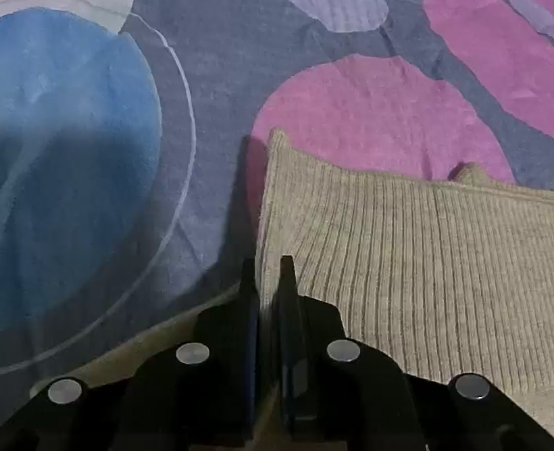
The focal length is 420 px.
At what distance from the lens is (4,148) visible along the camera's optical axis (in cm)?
11.6

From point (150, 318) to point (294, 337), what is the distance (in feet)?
0.14

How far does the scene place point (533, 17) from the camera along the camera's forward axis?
297 millimetres

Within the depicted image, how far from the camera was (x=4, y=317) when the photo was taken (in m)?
0.10

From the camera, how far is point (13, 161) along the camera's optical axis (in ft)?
0.38

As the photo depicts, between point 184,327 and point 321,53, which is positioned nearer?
point 184,327

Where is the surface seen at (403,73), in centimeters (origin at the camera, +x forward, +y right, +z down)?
(19.4, 6.5, -7.5)

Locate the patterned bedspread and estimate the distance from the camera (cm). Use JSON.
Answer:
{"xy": [6, 134], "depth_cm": 11.8}

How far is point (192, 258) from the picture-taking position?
0.400 feet

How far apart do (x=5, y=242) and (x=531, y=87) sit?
0.29 m

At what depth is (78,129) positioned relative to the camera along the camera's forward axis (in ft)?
0.42

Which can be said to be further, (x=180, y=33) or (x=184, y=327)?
(x=180, y=33)

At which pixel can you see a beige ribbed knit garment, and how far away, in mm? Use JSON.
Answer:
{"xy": [498, 275], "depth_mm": 155}

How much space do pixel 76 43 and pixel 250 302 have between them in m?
0.12

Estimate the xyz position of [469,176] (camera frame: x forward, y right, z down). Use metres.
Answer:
(0.168, 0.085, -0.020)

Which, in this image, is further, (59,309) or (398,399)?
(59,309)

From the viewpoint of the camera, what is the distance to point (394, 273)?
14.4 cm

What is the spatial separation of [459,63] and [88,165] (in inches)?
8.14

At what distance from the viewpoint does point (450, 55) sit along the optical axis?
8.49 inches
